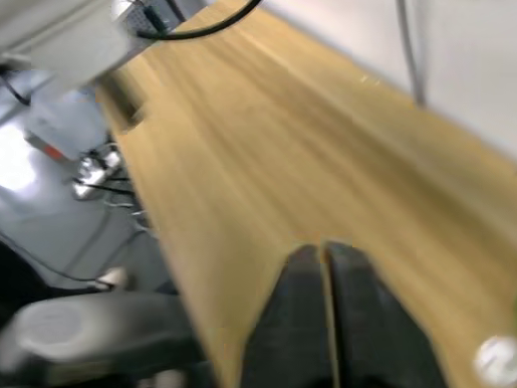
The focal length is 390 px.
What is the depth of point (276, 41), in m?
0.522
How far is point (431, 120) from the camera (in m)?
0.372
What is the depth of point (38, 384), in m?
0.362
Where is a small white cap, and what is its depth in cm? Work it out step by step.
Position in the image: (501, 363)
Opposite edges: (493, 387), (510, 337)
Size in the image = sqrt((510 - 493)^2 + (387 - 337)^2) = 53 px
Physical size ≈ 3.4 cm
Distance from the camera = focal length * physical size / size in the image = 390 * 3.4 / 53 = 25.0 cm
